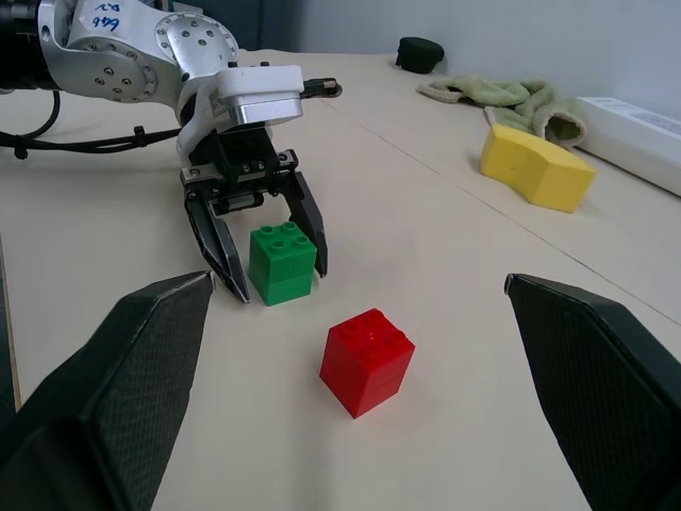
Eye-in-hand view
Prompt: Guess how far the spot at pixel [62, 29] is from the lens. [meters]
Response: roughly 0.256 m

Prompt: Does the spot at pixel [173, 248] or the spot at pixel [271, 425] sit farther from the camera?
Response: the spot at pixel [173, 248]

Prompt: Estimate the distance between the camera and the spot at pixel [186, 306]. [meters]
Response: roughly 0.083 m

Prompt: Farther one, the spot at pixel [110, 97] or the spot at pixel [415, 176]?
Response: the spot at pixel [415, 176]

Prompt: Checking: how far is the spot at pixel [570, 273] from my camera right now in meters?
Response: roughly 0.334 m

